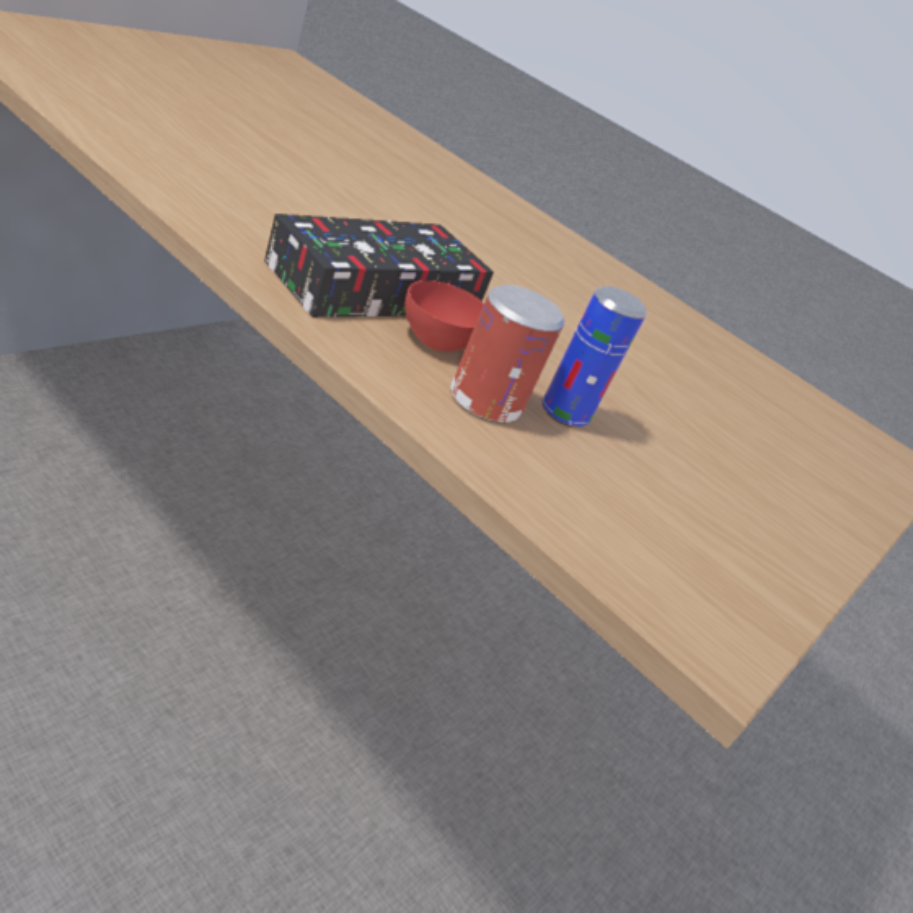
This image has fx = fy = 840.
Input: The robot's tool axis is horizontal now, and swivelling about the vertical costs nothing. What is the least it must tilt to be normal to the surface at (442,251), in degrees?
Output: 90
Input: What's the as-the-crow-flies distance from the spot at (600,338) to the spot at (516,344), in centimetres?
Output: 8.9
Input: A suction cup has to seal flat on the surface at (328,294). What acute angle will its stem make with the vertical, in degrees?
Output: 90
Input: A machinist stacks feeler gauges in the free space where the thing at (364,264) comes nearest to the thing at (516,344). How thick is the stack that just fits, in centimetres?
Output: 11.7
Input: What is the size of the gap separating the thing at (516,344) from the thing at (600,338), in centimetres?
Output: 2.6
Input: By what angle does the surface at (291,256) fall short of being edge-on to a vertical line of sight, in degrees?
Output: 0
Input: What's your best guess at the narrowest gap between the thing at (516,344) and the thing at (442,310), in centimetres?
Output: 2.4
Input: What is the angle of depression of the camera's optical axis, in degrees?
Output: 33
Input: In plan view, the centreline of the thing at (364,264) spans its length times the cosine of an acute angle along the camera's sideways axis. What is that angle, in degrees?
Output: 36
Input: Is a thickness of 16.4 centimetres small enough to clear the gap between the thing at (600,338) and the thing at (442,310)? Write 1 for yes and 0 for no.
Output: 0
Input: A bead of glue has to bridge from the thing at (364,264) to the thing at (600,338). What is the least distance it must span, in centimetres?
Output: 15.9
